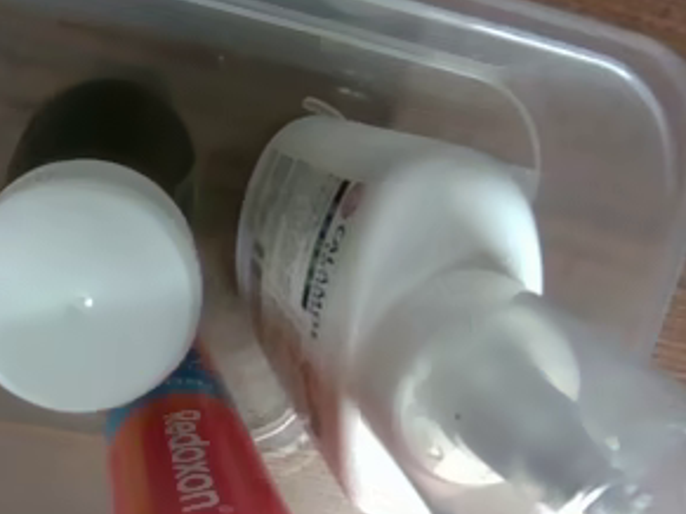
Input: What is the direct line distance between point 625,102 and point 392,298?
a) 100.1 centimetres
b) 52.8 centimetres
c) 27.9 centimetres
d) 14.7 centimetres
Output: d)
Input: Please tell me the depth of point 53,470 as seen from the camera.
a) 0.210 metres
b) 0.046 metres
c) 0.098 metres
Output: a)
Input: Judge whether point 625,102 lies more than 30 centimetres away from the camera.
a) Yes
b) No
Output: b)
